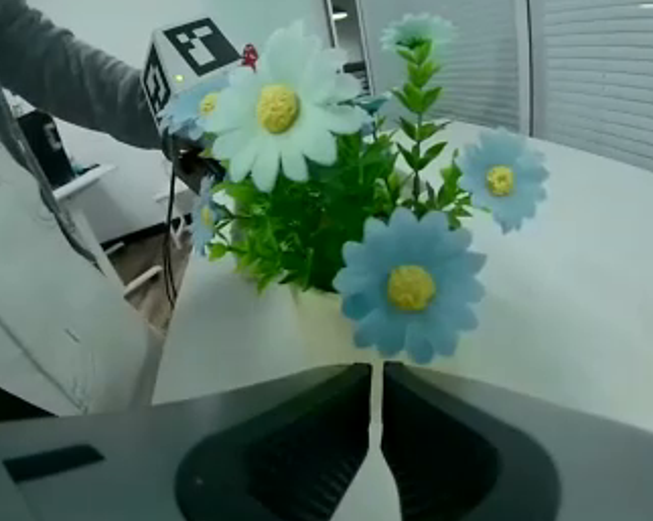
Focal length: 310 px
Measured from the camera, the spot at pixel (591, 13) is 0.297 m away.
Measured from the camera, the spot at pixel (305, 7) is 1.882 m away.
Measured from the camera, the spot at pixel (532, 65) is 0.470 m away.
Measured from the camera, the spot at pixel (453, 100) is 0.814 m away.
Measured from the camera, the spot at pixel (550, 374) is 0.147 m away.
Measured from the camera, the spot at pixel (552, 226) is 0.246 m away.
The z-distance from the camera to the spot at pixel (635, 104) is 0.302 m.
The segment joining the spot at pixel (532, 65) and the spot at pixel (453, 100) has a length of 0.359 m.
